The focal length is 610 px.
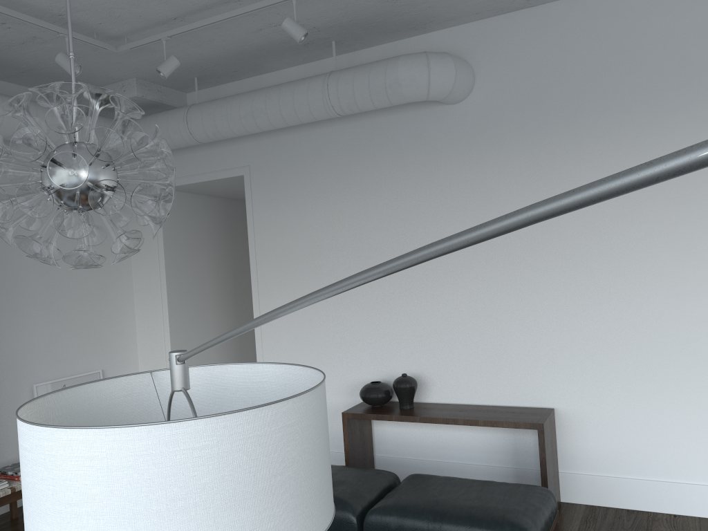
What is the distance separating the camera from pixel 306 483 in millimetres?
808

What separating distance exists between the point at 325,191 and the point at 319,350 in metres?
1.25

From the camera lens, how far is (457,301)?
4280 millimetres

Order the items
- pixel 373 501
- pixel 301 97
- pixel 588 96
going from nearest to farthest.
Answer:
pixel 373 501, pixel 588 96, pixel 301 97

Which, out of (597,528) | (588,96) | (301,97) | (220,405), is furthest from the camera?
(301,97)

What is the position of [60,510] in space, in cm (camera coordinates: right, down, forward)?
(-34, 29, 72)

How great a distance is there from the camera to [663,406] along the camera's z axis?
3710 mm

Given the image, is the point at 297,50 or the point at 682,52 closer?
the point at 682,52

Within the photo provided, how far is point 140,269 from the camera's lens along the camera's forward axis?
18.6 ft

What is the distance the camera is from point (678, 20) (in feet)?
11.8

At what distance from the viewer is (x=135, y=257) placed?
5.68 metres

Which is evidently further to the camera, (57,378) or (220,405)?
(57,378)

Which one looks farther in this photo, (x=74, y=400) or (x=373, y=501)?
(x=373, y=501)

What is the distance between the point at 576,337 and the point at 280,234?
2.37m

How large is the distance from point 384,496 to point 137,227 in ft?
11.7

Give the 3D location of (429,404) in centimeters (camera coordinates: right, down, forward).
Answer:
(53, 98, 432)

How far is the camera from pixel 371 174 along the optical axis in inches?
179

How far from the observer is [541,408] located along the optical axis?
3982 millimetres

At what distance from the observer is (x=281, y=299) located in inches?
195

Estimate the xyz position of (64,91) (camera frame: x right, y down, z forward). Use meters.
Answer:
(-0.81, -0.49, 1.72)

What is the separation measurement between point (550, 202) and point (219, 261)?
20.0 ft

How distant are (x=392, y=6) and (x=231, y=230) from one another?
3244mm

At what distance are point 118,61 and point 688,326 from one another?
4207mm
